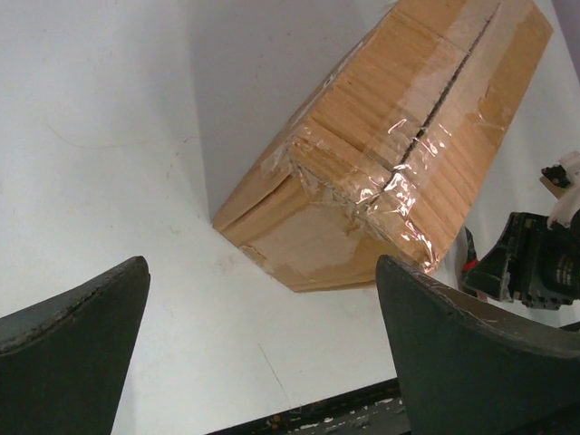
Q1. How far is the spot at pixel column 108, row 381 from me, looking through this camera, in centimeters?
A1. 10.7 cm.

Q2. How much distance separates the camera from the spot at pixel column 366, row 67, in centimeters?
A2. 28.0 cm.

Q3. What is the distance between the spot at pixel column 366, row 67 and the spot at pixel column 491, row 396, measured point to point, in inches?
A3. 9.8 in.

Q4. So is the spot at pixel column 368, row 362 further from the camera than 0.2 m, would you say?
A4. Yes.

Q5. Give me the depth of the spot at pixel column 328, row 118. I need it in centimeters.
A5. 25.9 cm.

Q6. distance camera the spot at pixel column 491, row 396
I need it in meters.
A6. 0.076 m.

